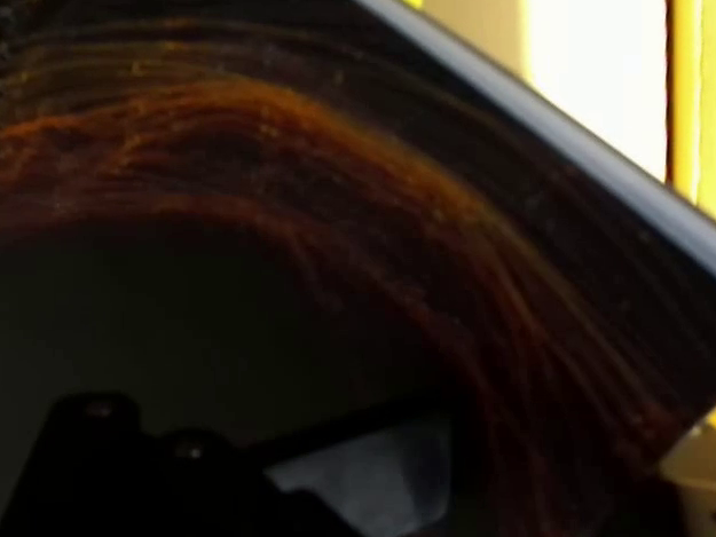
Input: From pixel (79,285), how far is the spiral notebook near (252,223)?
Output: about 0.053 meters
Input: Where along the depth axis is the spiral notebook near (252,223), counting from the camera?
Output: about 0.140 meters
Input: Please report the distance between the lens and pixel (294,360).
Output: about 0.148 meters
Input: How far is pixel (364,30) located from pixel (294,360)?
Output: about 0.059 meters
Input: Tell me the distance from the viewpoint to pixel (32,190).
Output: about 0.167 meters
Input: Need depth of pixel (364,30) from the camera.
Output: about 0.116 meters
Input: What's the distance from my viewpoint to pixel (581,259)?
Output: about 0.110 meters
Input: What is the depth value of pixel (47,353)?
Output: about 0.188 meters
